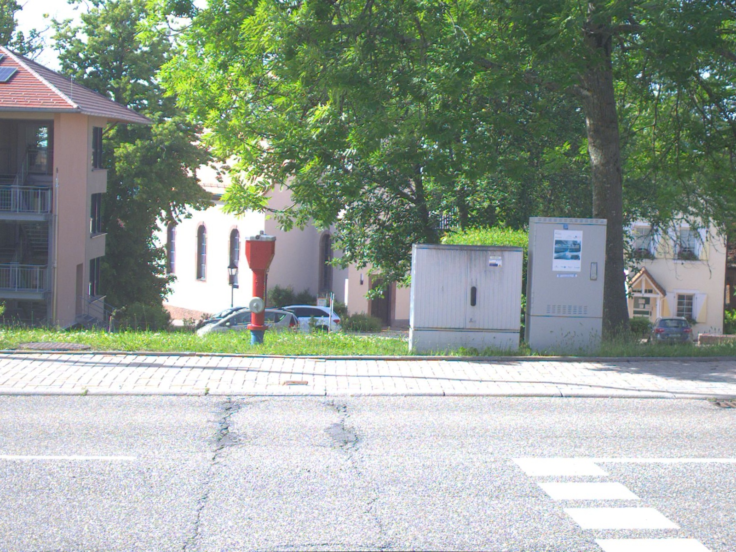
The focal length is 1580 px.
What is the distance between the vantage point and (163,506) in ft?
27.9

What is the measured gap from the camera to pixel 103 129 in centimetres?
6865

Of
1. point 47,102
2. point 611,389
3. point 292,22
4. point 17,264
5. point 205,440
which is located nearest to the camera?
point 205,440

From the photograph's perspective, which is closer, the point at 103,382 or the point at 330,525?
the point at 330,525

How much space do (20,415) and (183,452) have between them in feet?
7.19

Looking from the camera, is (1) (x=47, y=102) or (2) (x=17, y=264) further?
(2) (x=17, y=264)

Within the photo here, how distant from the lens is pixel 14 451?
10.2m

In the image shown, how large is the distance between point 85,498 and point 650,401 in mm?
6244

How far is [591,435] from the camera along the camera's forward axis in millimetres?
11309

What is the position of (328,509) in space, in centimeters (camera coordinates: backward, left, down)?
(-850, 21, 125)

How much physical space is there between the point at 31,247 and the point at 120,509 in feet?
203

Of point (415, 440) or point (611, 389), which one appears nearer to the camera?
point (415, 440)

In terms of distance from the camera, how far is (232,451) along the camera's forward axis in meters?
10.4

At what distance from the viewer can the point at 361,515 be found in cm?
832

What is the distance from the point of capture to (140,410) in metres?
12.5

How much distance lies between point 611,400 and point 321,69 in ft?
14.8

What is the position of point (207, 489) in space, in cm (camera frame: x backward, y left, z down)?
(-909, 93, 122)

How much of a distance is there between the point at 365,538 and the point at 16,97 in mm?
57665

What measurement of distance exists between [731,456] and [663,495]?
5.56 ft

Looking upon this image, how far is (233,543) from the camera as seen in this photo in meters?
7.59

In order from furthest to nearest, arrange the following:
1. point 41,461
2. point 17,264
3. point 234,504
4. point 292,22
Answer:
point 17,264 → point 292,22 → point 41,461 → point 234,504

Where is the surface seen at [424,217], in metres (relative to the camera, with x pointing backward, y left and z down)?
(-28.33, -1.02, -1.04)

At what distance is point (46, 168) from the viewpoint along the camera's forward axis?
6883 centimetres
